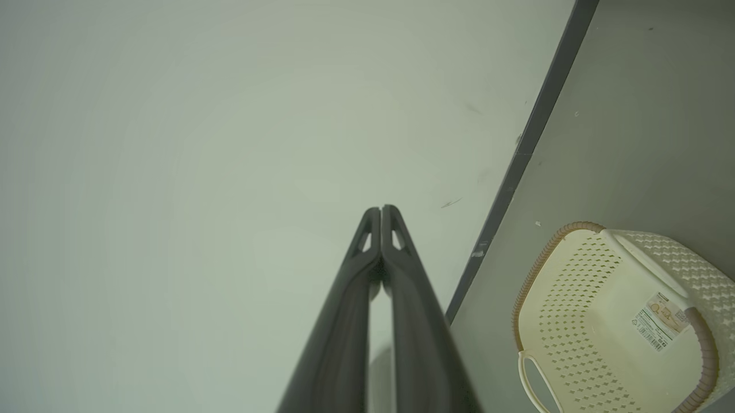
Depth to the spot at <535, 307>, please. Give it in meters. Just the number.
0.499
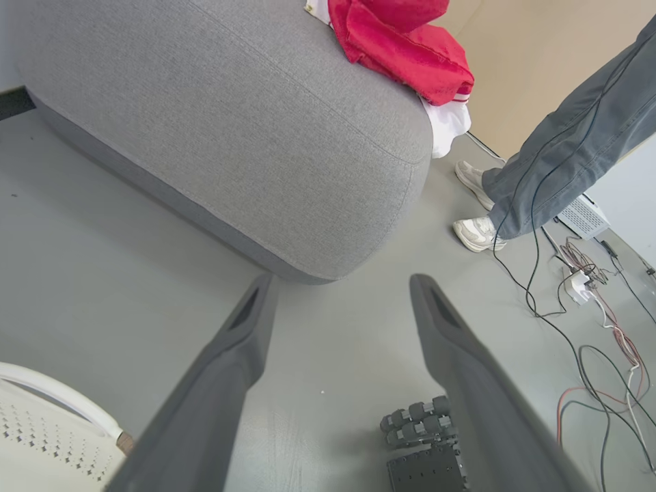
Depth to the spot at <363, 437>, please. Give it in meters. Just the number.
0.514
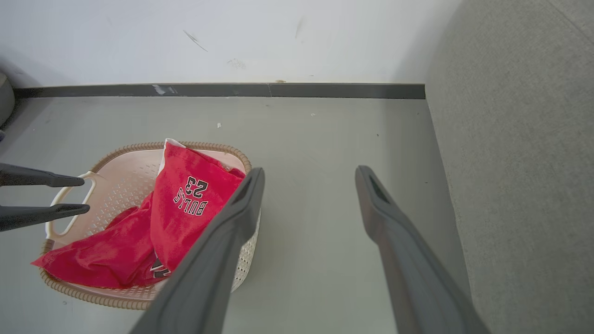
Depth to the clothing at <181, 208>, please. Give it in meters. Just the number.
0.365
